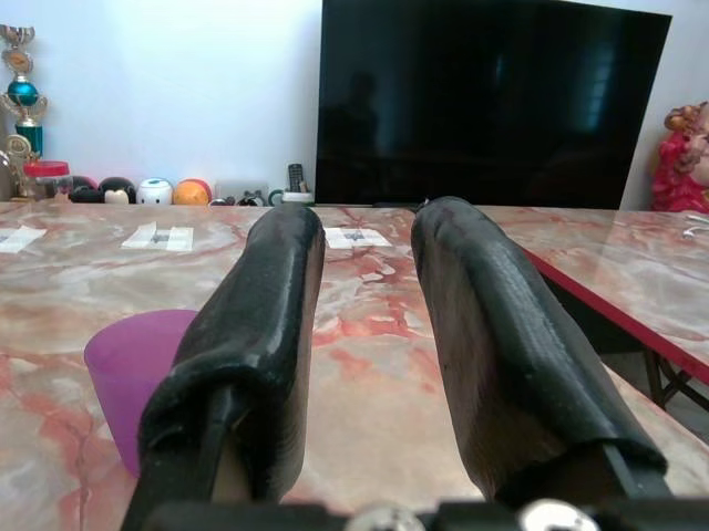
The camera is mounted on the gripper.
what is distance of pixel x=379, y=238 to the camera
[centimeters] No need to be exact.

75 centimeters

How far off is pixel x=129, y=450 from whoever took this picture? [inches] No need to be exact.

10 inches

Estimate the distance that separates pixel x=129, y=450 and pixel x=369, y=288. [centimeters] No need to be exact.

34 centimeters

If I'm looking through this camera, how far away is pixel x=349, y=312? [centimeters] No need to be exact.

48 centimeters

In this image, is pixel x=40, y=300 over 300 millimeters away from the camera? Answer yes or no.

Yes

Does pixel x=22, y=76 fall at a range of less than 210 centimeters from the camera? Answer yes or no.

Yes

